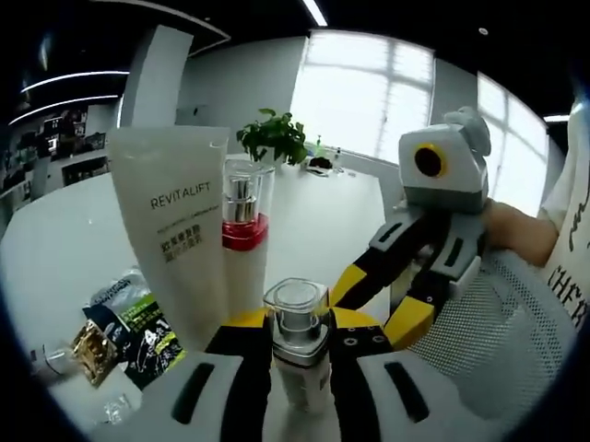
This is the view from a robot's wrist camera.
At what distance from the camera does the white table at [332, 212] appear? (Unit: cm) -> About 56.7 centimetres
For this image, determine the depth of the tall white REVITALIFT tube at [175, 230]. (Unit: cm) -> About 6.7 centimetres
Is the potted plant at [273, 138] more than 120 centimetres from where the picture was taken? -> No
I'd like the distance from the camera to the surface at [294, 359]. (Unit: cm) -> About 7.8 centimetres
Judge whether the surface at [181, 96] lies more than 100 centimetres away from the camera. -> Yes
